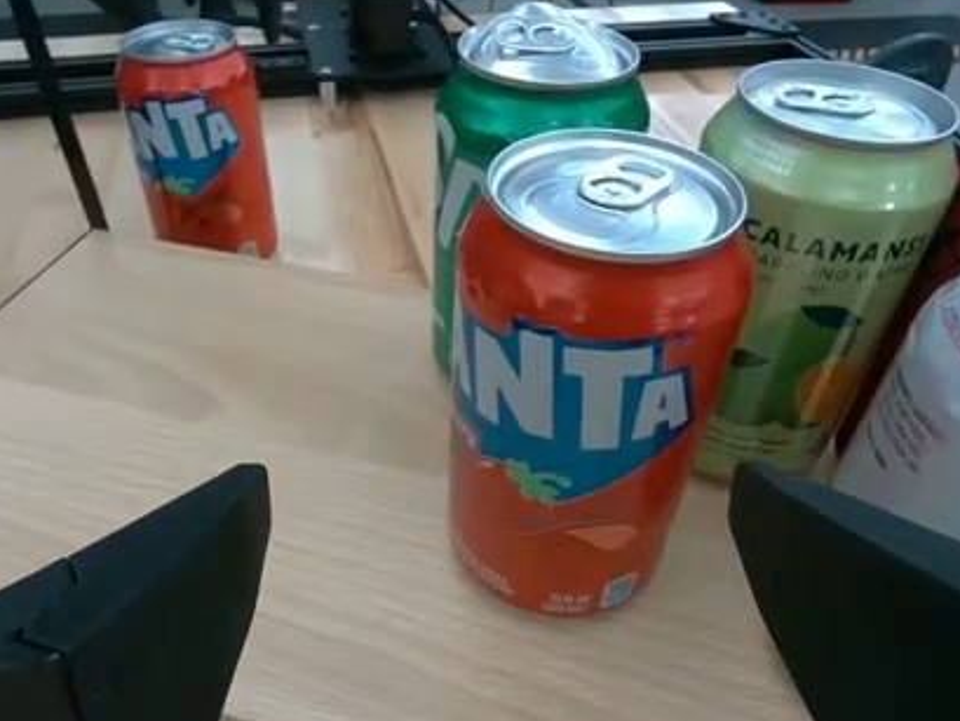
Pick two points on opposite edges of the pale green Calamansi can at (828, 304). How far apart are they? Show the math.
True size ≈ 11.0 cm
Endpoints: (827, 443), (830, 63)
Size in the image = √((830 − 827)² + (443 − 63)²) = 380 px
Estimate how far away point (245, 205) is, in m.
0.398
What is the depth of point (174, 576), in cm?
7.6
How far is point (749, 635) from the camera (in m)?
0.221
